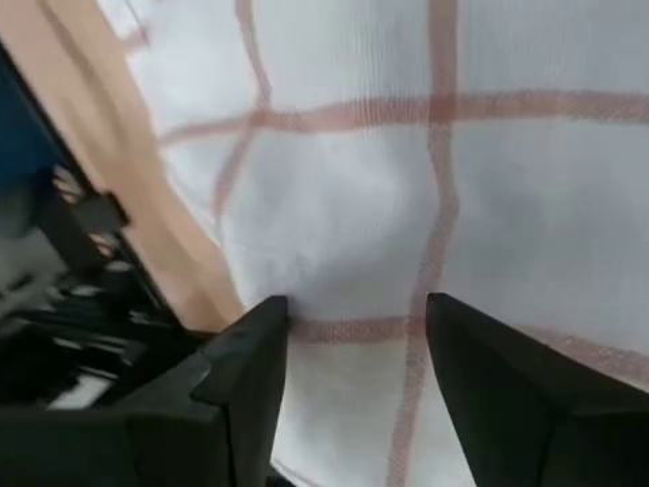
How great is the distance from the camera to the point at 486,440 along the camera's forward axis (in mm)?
77

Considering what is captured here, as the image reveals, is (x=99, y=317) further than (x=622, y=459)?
Yes

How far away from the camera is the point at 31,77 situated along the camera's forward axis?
0.828ft

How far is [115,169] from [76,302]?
0.234 metres

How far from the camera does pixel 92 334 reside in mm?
398

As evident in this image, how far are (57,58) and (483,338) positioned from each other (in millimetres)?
259

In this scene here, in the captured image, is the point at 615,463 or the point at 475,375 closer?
the point at 615,463

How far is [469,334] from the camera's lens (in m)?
0.082

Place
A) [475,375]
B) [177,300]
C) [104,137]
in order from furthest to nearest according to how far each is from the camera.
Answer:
1. [177,300]
2. [104,137]
3. [475,375]

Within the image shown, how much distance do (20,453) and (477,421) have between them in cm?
7.2

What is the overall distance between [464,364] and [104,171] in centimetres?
25.9

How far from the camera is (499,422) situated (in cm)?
7.3

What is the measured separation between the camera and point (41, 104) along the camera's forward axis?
26.4cm

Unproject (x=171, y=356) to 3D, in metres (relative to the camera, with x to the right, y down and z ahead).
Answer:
(-0.119, 0.087, 0.336)

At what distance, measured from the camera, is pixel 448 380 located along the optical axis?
0.093m

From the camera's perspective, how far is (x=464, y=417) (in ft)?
0.283

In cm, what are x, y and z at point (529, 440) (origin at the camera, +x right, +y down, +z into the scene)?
(3.0, 2.9, 6.4)
